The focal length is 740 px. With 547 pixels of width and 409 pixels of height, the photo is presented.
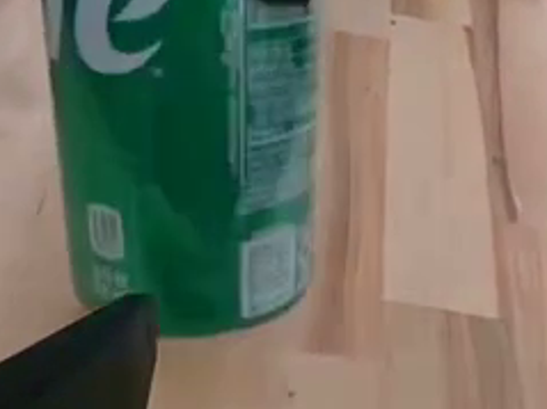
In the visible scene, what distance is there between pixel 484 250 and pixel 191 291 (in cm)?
14.1

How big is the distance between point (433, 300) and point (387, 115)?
0.351 ft

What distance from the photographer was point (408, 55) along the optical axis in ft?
1.22

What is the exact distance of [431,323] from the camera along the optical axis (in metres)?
0.25

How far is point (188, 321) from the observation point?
6.99 inches

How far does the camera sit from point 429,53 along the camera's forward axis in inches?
14.78

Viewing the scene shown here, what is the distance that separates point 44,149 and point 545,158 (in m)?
0.21

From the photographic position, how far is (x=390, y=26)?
0.39 meters

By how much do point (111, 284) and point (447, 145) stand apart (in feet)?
0.62

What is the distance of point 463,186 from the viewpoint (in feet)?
0.99

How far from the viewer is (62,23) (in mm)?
154

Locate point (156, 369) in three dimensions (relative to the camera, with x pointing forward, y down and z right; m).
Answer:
(0.225, 0.049, -0.034)

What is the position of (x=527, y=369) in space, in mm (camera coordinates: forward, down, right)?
(237, 54, 83)

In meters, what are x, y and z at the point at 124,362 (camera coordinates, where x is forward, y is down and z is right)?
(0.094, 0.020, -0.018)

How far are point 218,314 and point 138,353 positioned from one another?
0.08 meters

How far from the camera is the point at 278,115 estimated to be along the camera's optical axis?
0.16 metres

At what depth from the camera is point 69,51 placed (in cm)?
15.6

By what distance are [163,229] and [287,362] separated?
0.08 m
